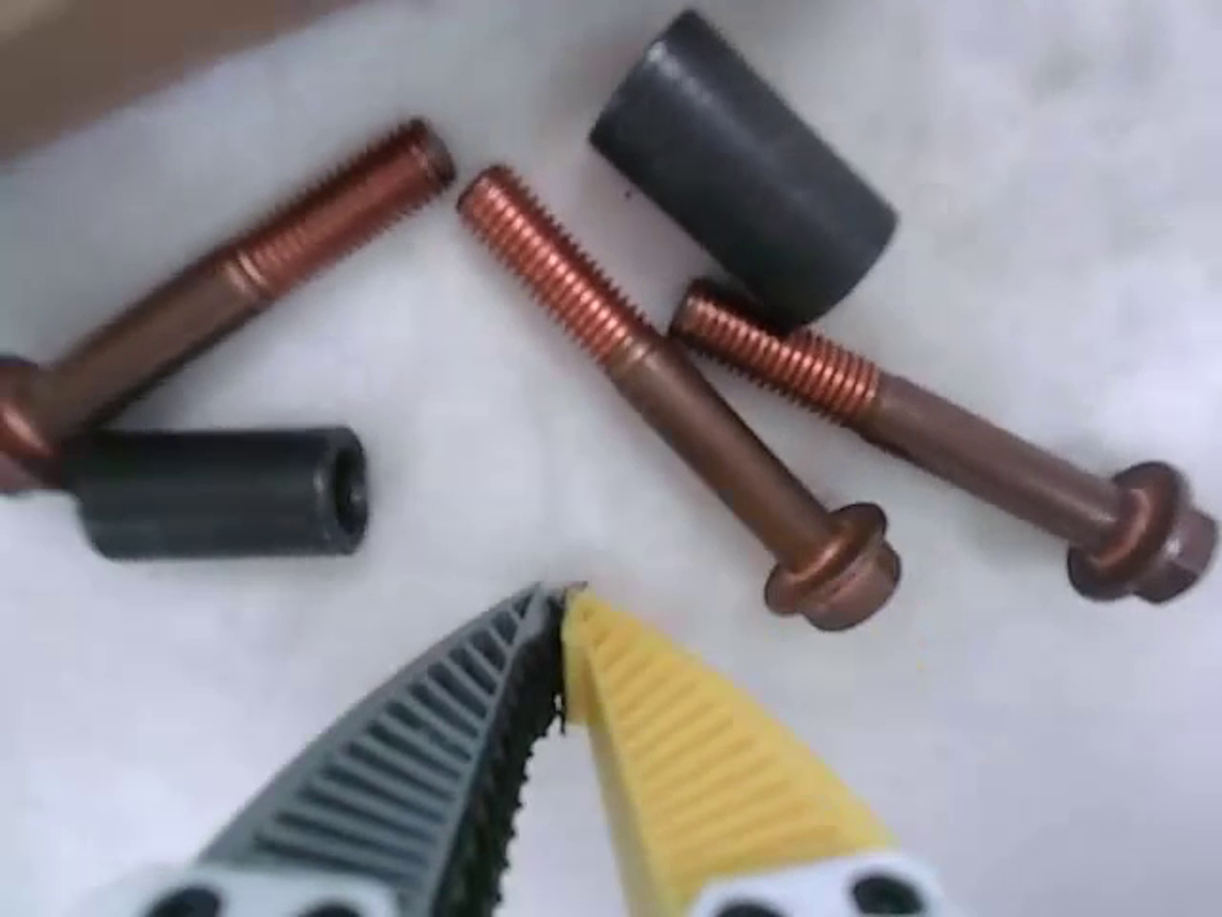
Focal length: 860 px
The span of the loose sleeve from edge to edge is 19 millimeters.
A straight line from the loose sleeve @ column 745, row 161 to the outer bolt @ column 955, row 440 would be 48 millimeters long.
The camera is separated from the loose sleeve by 104 millimeters.
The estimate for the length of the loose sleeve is 38 millimeters.
